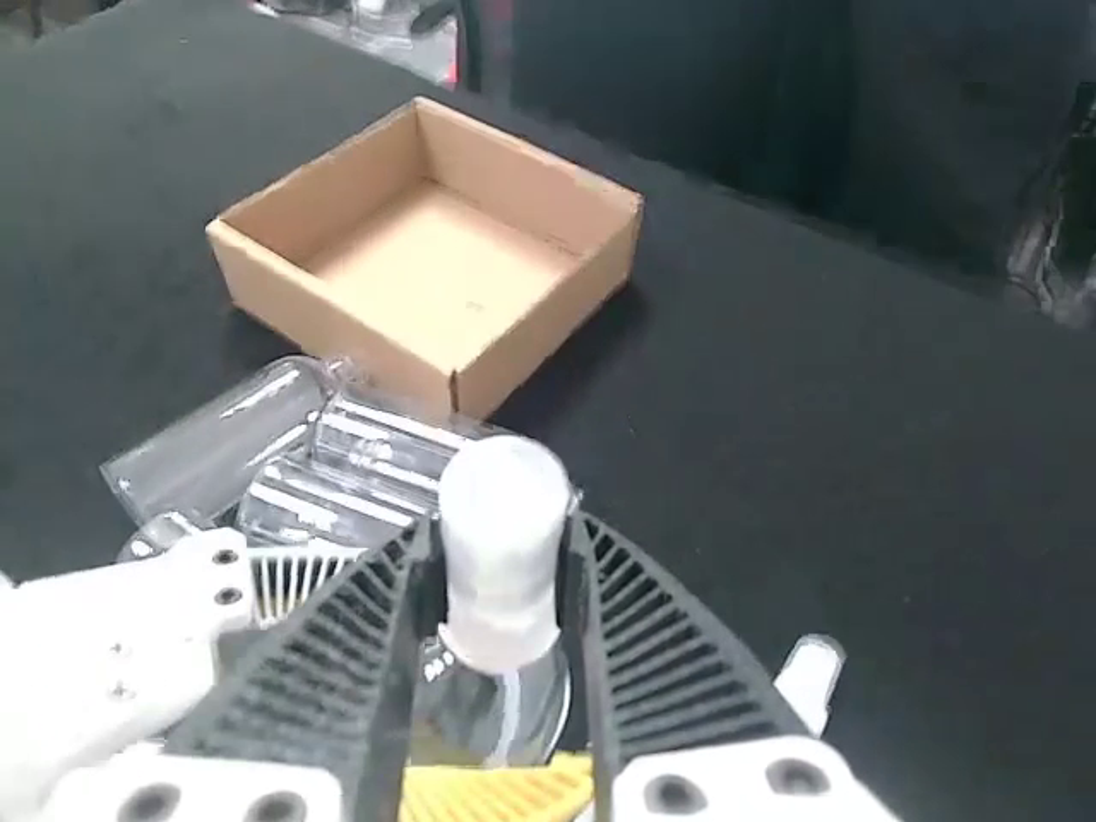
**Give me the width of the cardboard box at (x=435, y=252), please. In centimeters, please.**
Approximately 16.9 centimeters.

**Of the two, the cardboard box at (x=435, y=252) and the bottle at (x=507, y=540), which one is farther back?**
The cardboard box.

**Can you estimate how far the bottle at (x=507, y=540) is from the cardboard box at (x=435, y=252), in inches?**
Approximately 12.8 inches.

